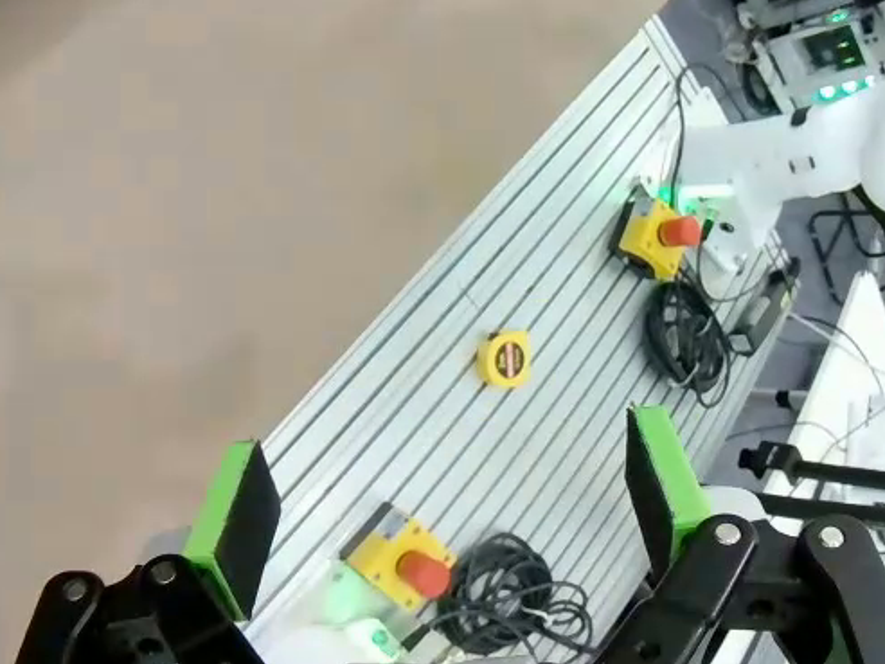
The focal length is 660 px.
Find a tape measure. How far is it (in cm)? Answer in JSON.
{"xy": [502, 357], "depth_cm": 69.8}
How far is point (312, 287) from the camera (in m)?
0.458
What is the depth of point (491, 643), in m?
0.648
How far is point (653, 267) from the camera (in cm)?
78.9
